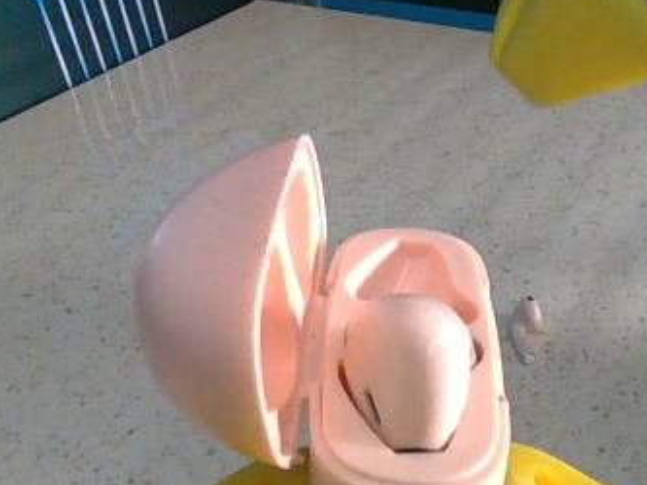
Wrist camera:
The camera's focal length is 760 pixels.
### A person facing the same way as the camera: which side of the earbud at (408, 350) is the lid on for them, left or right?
left

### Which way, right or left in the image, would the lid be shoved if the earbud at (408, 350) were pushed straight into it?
left

